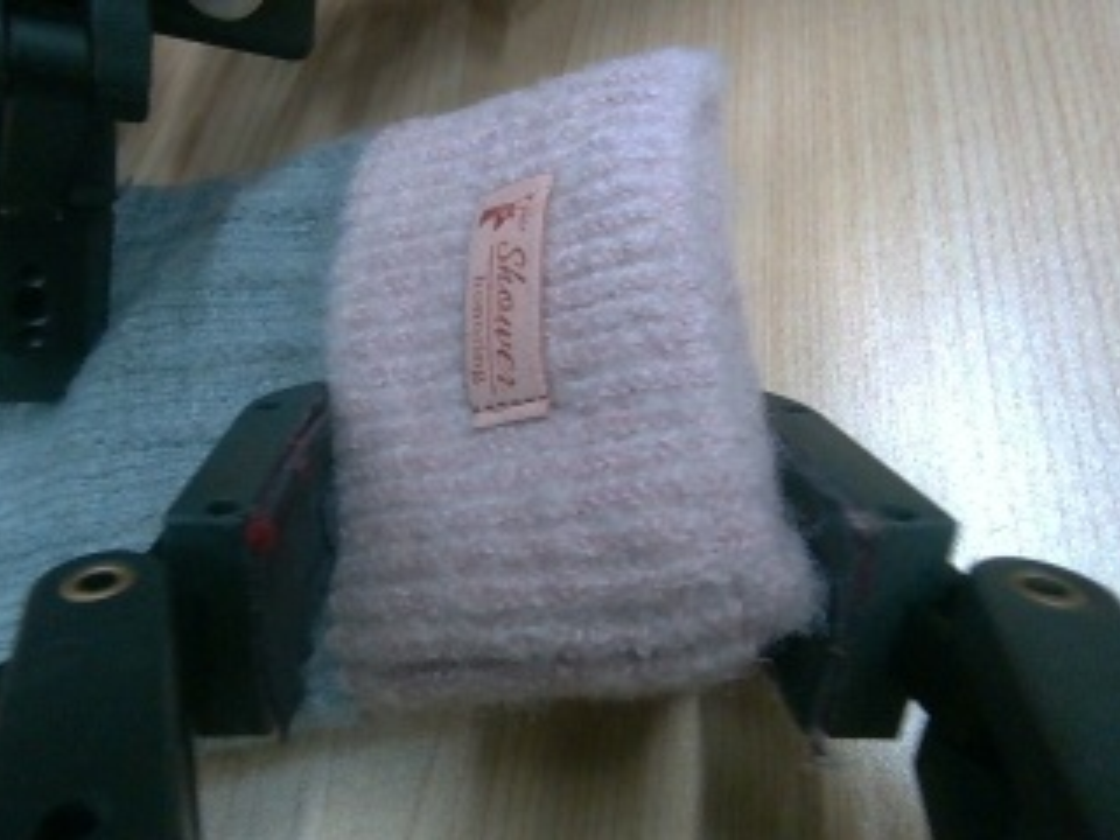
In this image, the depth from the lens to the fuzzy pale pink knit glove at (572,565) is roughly 7.5 centimeters.
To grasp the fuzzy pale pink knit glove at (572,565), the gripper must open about 4.8 centimeters.
